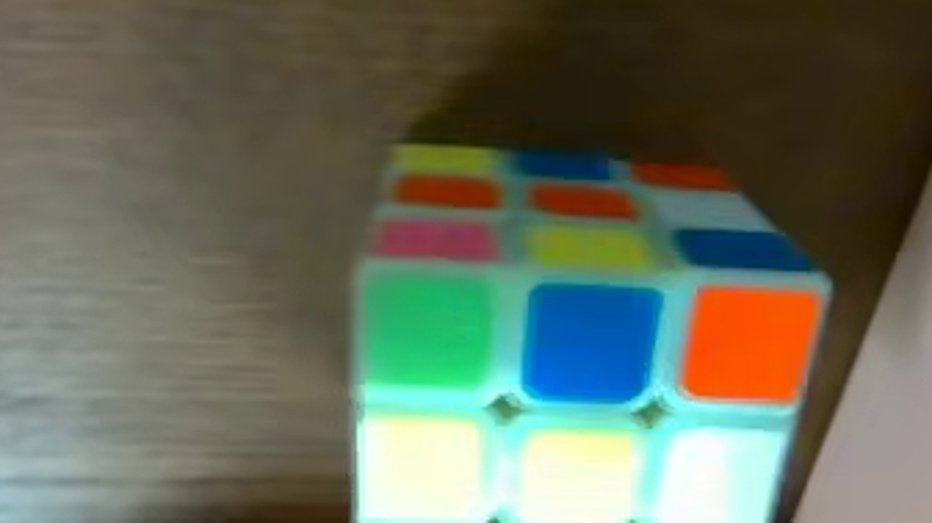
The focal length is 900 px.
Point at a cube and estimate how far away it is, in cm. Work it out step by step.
Position in the image: (593, 303)
Endpoints: (355, 381), (800, 405)
Size in the image = sqrt((800 - 355)**2 + (405 - 381)**2) = 446 px
Actual size ~ 5.6 cm
Distance from the camera = focal length * actual size / size in the image = 900 * 5.6 / 446 = 11.3 cm
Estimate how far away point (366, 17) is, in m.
0.145
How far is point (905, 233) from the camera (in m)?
0.161
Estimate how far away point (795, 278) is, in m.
0.106
